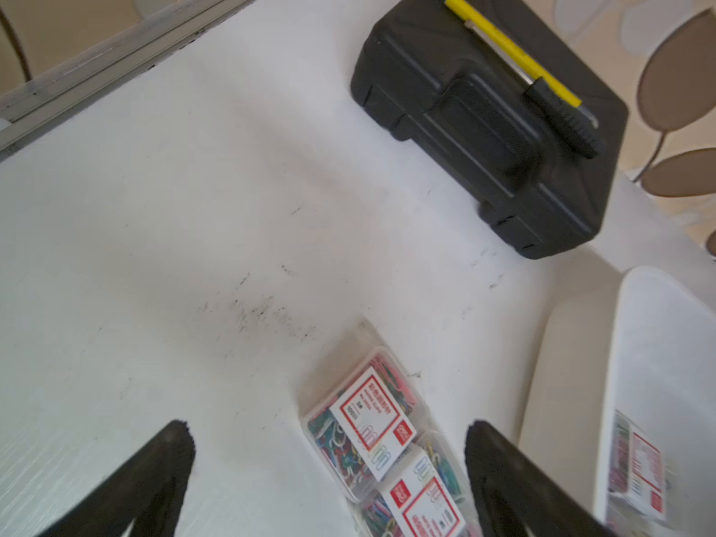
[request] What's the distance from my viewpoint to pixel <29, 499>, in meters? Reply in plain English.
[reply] That's 0.127 metres.
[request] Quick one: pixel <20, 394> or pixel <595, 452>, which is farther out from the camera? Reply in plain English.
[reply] Pixel <595, 452> lies farther out.
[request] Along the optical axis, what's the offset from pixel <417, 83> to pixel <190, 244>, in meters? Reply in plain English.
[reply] Just about -0.044 metres.
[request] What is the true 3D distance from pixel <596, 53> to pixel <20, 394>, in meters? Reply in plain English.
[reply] ~0.595 metres
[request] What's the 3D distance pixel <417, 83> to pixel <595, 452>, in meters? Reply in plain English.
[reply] It comes to 0.251 metres.
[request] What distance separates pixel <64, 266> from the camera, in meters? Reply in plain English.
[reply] Depth: 0.156 metres.
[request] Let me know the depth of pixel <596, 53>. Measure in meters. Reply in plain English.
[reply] Roughly 0.383 metres.
